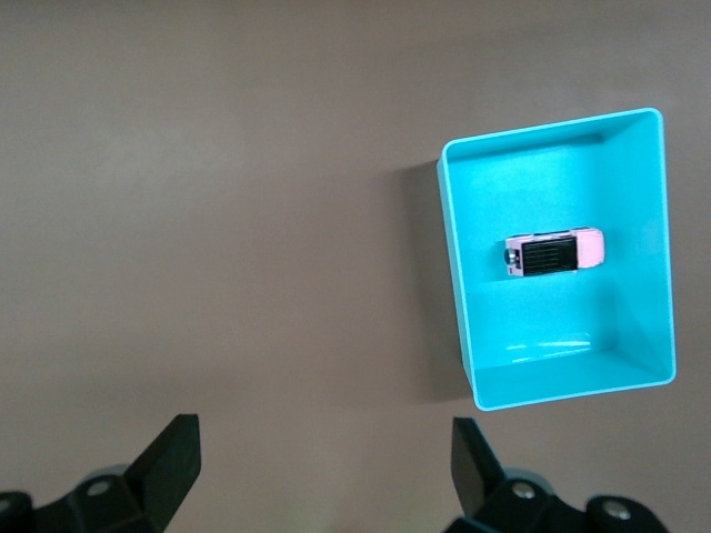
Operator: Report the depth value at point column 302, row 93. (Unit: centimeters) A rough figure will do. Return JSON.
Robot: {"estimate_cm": 56}
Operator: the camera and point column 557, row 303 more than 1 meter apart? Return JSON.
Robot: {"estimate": false}
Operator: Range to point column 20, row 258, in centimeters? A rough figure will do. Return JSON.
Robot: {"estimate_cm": 60}
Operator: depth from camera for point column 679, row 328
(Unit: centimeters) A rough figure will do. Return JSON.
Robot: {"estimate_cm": 60}
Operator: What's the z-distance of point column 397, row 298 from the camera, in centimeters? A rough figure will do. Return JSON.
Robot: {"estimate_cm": 60}
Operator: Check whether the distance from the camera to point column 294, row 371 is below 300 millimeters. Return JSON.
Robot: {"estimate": false}
